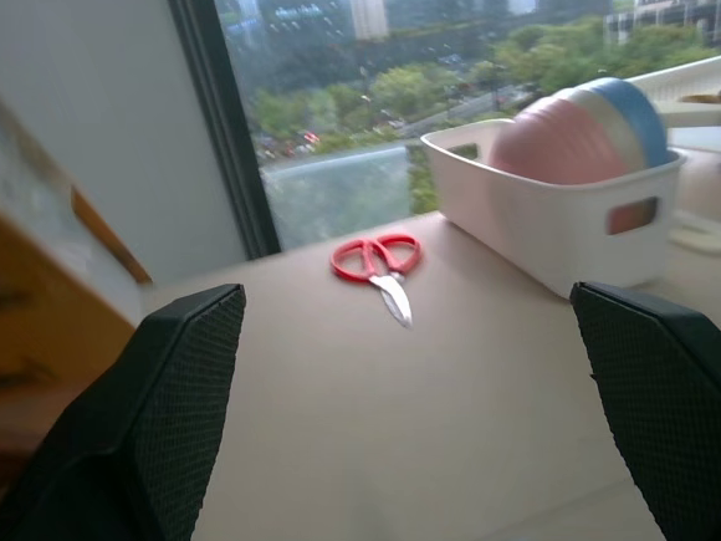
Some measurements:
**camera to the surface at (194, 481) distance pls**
7.2 cm

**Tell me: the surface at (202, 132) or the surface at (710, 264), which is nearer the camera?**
the surface at (710, 264)

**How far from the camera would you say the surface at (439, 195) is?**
49.0 cm

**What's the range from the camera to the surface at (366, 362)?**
35.7 cm

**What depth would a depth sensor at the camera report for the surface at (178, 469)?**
6.7 cm

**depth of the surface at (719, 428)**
6.1 cm

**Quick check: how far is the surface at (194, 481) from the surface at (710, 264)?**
41.0 cm

